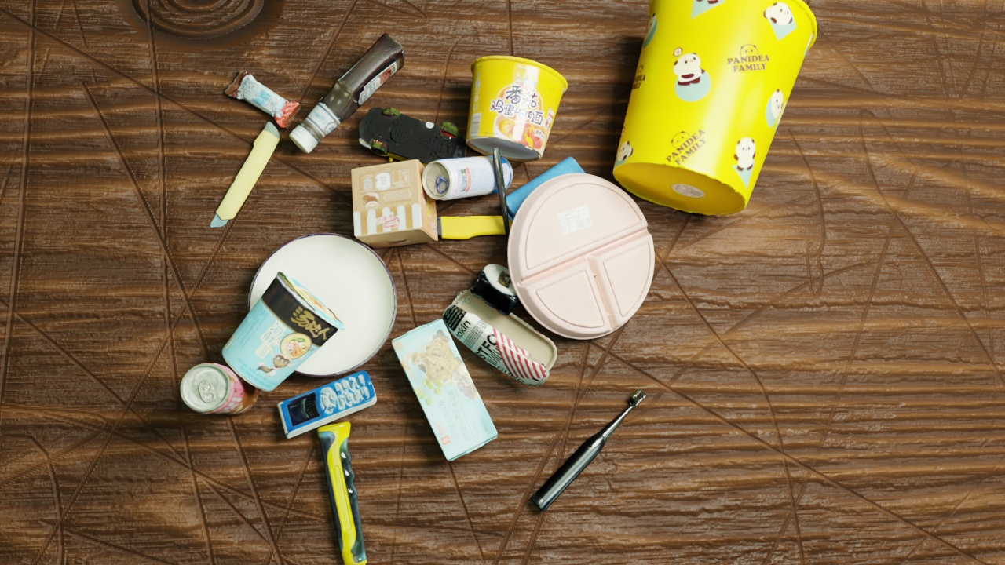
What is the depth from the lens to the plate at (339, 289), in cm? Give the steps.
Edges: (248, 305), (396, 305)
Physical size parallel to the image plane ~ 19.8 cm
Size in pixels = 396 - 248 = 148 px
Focal length ~ 720 px
Depth = focal length * physical size / size in pixels = 720 * 19.8 / 148 = 96.3 cm
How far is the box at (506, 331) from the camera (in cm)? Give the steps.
Edges: (446, 306), (549, 375)
Physical size parallel to the image plane ~ 16.6 cm
Size in pixels = sqrt((549 - 446)**2 + (375 - 306)**2) = 124 px
Depth = focal length * physical size / size in pixels = 720 * 16.6 / 124 = 96.4 cm
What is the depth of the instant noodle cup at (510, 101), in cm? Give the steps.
Edges: (516, 56), (516, 160)
Physical size parallel to the image plane ~ 14.4 cm
Size in pixels = 160 - 56 = 104 px
Depth = focal length * physical size / size in pixels = 720 * 14.4 / 104 = 99.7 cm
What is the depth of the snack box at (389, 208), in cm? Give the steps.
Edges: (395, 161), (395, 246)
Physical size parallel to the image plane ~ 11.4 cm
Size in pixels = 246 - 161 = 85 px
Depth = focal length * physical size / size in pixels = 720 * 11.4 / 85 = 96.6 cm
